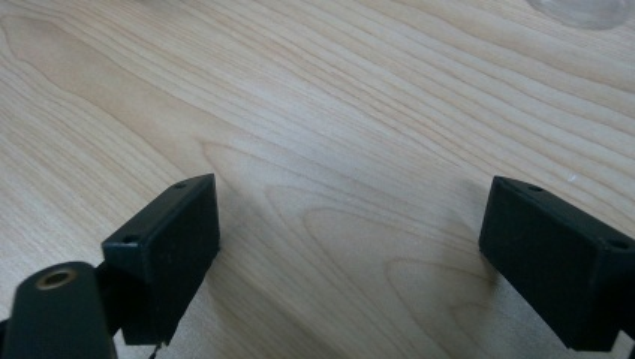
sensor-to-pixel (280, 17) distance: 15.0 cm
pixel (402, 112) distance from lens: 12.4 cm
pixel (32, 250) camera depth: 10.2 cm
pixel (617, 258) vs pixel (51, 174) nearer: pixel (617, 258)
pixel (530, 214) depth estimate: 7.2 cm
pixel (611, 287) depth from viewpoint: 5.8 cm
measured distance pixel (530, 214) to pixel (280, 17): 13.1 cm
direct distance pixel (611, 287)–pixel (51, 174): 15.8 cm
